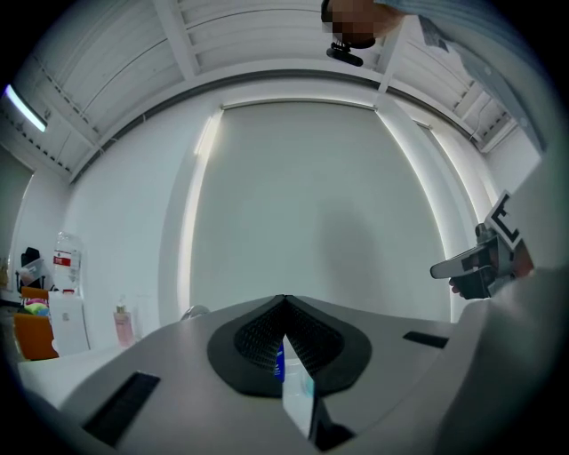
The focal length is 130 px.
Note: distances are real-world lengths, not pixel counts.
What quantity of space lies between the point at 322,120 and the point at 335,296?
1234 millimetres

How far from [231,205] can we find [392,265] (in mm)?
874

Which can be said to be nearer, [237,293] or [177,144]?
[237,293]

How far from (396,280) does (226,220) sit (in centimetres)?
90.7

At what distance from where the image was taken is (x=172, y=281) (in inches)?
17.57

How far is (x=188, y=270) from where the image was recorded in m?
0.541

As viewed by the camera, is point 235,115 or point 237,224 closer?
point 237,224

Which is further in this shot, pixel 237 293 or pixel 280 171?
pixel 280 171

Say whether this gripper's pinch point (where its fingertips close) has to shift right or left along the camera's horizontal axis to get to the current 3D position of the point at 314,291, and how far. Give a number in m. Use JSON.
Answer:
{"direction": "right", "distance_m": 0.118}

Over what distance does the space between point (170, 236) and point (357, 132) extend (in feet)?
4.577

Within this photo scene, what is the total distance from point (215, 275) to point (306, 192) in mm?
595

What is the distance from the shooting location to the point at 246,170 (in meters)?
0.725

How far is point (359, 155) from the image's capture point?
2.531 ft

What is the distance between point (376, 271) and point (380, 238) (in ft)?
0.553

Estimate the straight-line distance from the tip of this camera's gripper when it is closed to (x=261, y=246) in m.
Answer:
0.493

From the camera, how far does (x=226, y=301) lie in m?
0.514

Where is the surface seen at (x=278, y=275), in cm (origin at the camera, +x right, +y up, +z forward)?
(-2.4, -19.9, 55.2)

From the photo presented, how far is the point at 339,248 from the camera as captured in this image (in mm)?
586

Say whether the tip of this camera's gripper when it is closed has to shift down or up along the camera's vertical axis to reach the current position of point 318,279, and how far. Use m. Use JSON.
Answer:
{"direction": "down", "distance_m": 0.166}

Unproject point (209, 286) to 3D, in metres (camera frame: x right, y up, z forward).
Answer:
(-0.338, -0.263, 0.531)

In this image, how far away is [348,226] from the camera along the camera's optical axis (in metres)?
0.619

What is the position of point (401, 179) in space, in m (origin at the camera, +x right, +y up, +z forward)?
(0.812, 0.344, 0.726)

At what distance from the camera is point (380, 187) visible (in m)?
0.696

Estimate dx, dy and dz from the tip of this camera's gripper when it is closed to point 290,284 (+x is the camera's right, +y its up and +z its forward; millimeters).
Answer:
(17, -185, 429)

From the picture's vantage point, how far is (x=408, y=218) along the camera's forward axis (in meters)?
0.636

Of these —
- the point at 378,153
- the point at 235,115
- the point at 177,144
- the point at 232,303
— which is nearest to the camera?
the point at 232,303

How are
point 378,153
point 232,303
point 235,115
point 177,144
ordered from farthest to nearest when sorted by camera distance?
1. point 235,115
2. point 378,153
3. point 177,144
4. point 232,303
